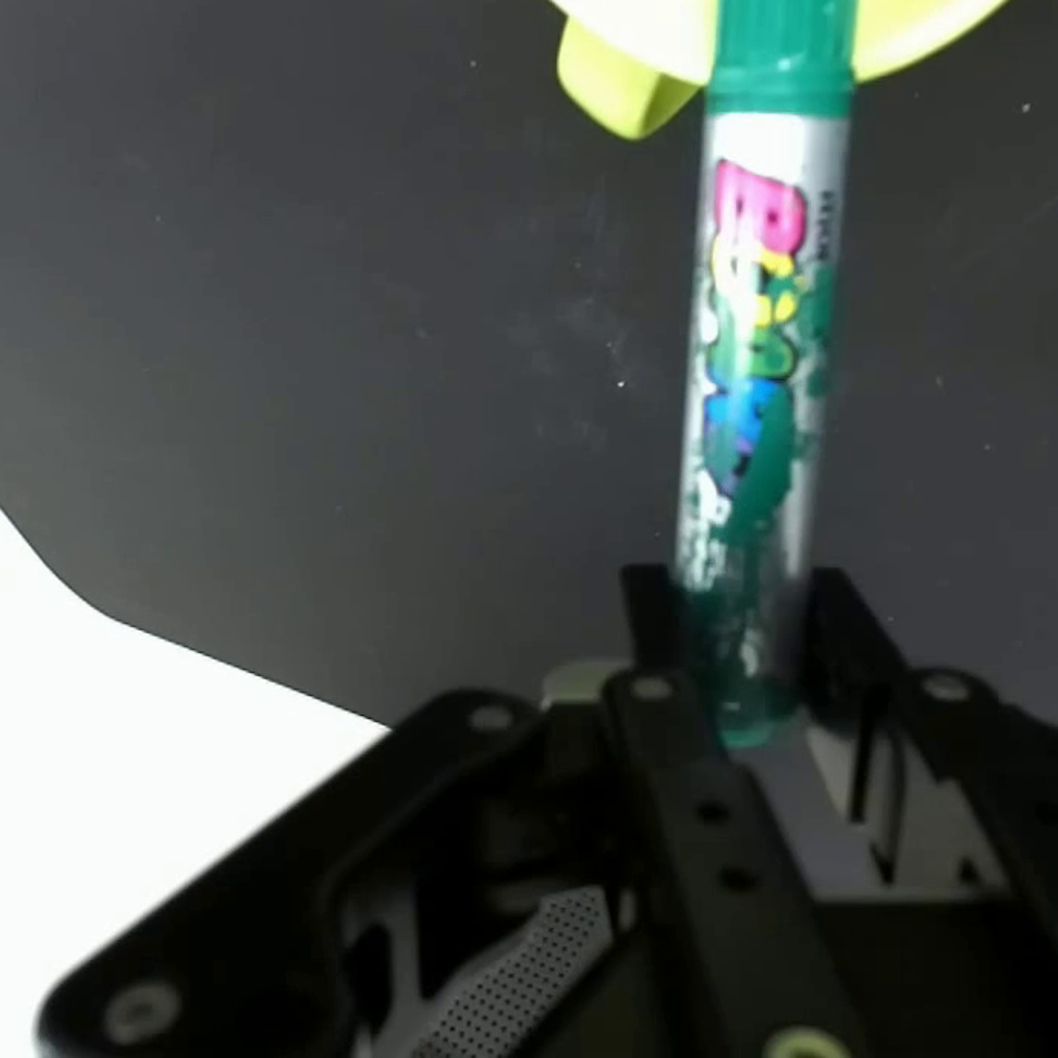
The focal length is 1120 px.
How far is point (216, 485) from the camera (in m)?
0.566
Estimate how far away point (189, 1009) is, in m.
0.082
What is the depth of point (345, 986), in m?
0.086
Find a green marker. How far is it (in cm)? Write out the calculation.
Pixel: (781, 82)
Endpoints: (691, 341), (829, 352)
Span in the image = √((829 − 691)² + (352 − 341)²) = 138 px
Actual span ≈ 1.8 cm
Distance = focal length × actual span / span in the image = 1120 × 1.8 / 138 = 14.6 cm
